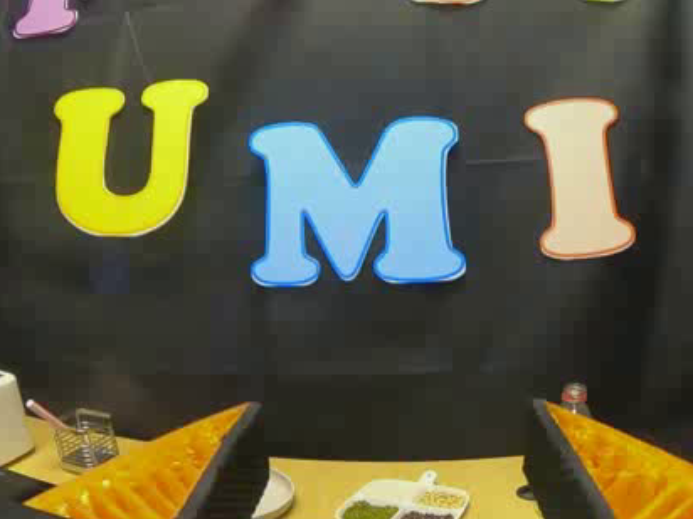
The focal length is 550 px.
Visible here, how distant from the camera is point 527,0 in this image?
2.952 ft

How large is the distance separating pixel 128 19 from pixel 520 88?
2.680 feet

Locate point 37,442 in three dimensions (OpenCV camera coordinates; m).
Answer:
(-0.554, 0.390, 0.806)

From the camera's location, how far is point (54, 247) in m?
0.941

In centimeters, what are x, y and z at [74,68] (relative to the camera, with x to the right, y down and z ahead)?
(-57.4, -42.1, 94.9)

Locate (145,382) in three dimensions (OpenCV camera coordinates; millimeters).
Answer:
(-374, 267, 938)

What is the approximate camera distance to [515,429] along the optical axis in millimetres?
867

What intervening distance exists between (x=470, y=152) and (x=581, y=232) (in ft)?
0.827

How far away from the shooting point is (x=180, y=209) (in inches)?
37.32

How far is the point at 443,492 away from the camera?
27.72 inches

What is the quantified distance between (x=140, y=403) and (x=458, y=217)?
0.701 meters

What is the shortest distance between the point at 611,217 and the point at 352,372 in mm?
540

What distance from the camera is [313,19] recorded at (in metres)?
0.944

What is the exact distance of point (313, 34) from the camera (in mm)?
942

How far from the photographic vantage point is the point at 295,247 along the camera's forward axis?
2.998 ft

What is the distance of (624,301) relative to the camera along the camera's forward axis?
33.66 inches

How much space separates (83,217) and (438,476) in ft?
2.660

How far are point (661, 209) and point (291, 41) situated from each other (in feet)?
2.565
